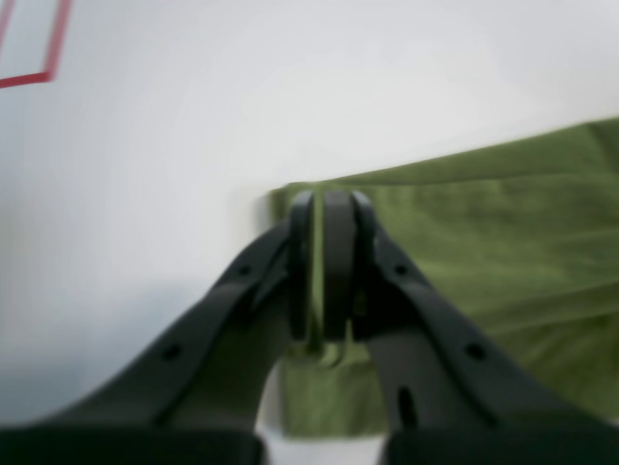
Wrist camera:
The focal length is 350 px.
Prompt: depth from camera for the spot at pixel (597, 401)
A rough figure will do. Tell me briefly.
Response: Maybe 15 cm.

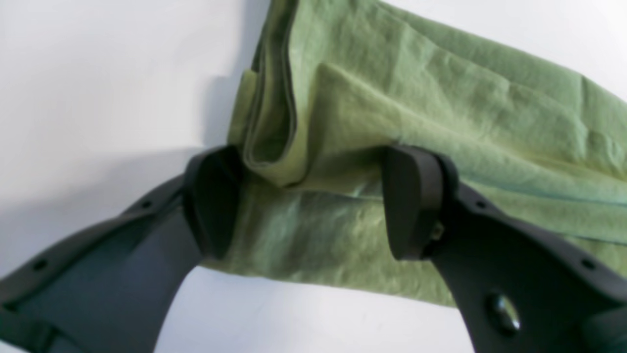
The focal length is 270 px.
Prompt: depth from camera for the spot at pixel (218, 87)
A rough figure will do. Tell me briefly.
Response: Maybe 13 cm.

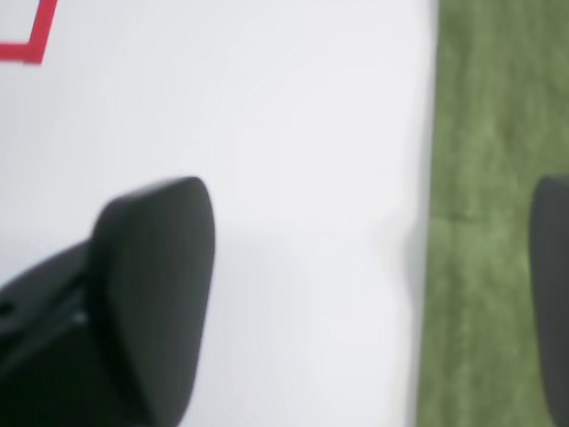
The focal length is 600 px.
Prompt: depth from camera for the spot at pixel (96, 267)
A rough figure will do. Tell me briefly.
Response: Maybe 8 cm.

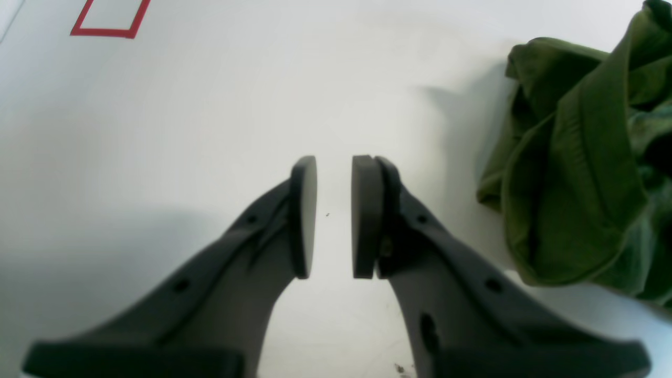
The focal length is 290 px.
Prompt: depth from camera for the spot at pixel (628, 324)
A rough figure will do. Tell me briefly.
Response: Maybe 18 cm.

